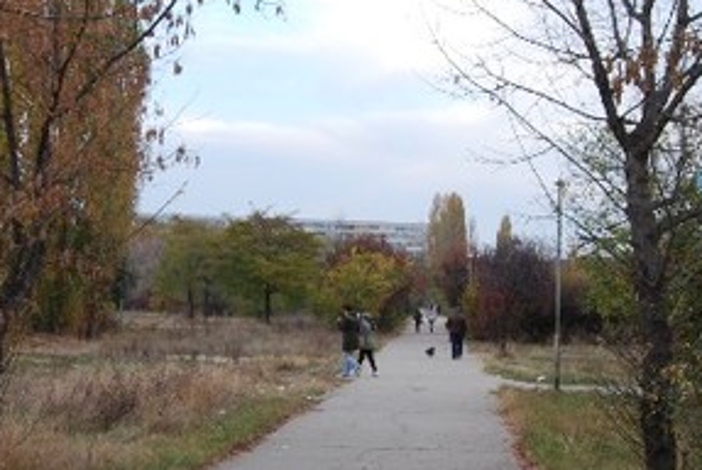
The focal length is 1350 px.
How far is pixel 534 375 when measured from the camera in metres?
33.9

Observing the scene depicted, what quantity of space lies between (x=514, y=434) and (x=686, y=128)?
7.34m

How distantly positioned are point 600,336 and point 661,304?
1.65m

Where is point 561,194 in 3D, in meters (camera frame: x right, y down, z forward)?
(2.12, -0.40, 13.60)

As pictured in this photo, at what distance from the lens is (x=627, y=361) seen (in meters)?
12.0

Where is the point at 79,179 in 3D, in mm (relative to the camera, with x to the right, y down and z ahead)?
(-2493, -499, 12647)

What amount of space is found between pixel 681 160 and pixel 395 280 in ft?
190

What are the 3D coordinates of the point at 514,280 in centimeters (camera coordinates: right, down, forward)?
(699, 194, 5737)

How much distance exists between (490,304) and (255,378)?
101 feet

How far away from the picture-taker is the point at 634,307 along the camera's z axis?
40.8 feet

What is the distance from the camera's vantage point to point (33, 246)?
12351mm

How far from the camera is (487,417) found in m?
21.5

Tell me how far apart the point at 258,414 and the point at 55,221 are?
763 cm

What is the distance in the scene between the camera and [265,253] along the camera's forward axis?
205ft

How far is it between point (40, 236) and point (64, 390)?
6.93 metres

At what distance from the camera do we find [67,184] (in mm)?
12341

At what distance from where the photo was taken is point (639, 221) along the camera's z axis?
11.6m

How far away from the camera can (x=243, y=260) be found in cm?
6241
